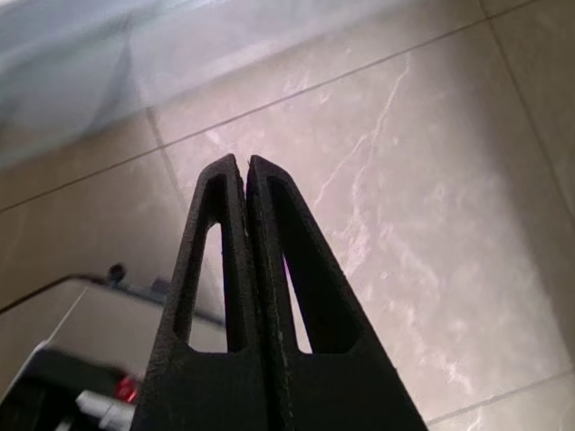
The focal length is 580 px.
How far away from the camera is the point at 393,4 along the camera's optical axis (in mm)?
1027

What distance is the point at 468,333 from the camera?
1.042 meters

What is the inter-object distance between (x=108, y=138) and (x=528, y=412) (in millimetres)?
842

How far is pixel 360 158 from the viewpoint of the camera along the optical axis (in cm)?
103.8

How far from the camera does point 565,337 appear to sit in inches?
41.29

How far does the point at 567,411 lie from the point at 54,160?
959 mm

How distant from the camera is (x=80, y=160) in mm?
1018

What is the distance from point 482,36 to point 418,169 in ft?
0.803

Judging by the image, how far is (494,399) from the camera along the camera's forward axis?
3.440ft

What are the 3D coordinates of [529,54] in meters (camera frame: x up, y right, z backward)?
(0.267, 0.391, -1.042)

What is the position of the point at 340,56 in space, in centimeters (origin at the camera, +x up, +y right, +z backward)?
(27.3, 8.5, -103.2)

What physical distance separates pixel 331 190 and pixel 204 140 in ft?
0.776

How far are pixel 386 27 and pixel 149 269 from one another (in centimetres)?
58.2

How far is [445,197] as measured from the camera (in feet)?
3.421

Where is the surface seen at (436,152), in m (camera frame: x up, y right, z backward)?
(0.107, 0.242, -1.042)

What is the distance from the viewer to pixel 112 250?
1.027m

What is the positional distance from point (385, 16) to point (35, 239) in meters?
0.725

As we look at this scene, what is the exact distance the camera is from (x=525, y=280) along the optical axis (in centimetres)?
104.8
